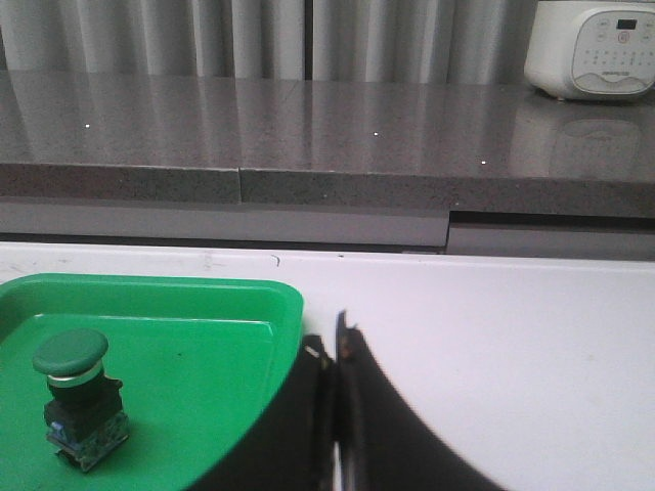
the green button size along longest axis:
8.2cm
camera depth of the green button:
28.4cm
